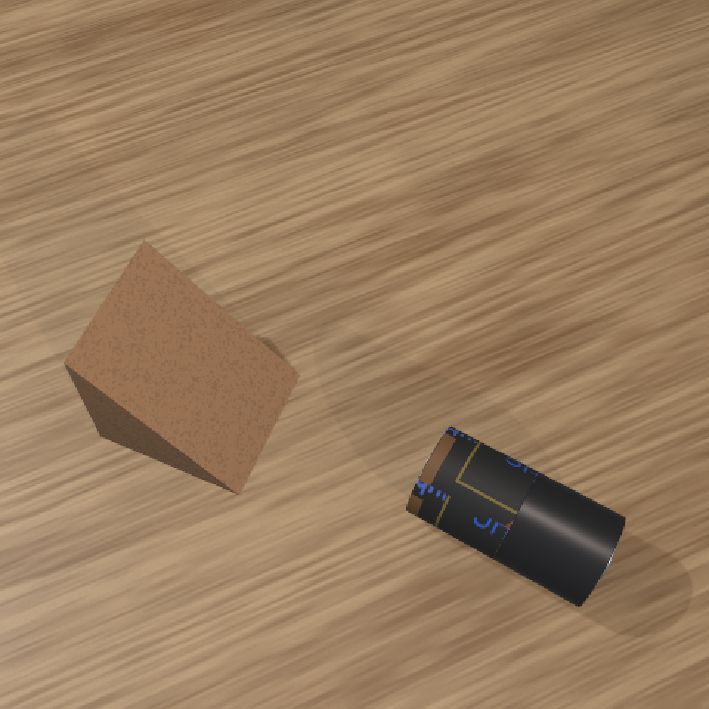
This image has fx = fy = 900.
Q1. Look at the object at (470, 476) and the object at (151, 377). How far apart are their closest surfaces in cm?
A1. 4.6

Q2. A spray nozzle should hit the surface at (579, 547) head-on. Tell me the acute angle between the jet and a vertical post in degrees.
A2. 21

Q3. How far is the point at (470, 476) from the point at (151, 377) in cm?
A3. 8.8

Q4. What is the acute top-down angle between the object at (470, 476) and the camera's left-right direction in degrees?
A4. 30

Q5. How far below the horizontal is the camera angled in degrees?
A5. 60

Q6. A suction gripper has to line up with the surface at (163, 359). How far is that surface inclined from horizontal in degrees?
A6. 44

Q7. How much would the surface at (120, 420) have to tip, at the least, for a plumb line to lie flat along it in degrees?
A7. 0

